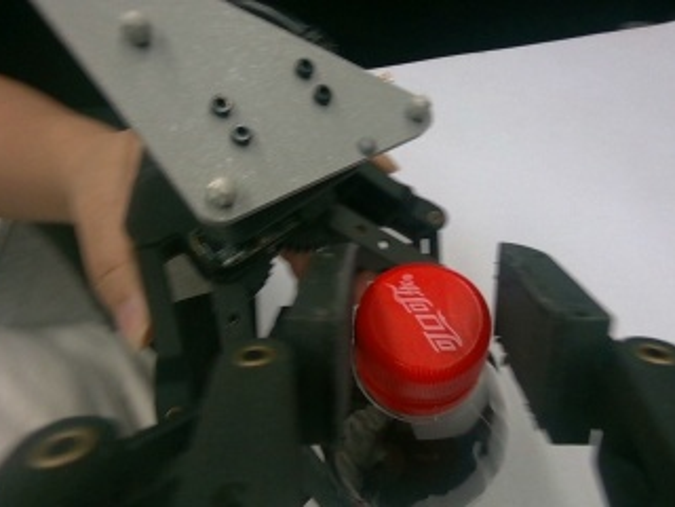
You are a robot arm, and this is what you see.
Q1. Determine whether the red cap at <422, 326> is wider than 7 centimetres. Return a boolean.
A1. false

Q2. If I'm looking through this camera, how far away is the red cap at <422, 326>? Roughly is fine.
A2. It's roughly 10 centimetres from the lens.

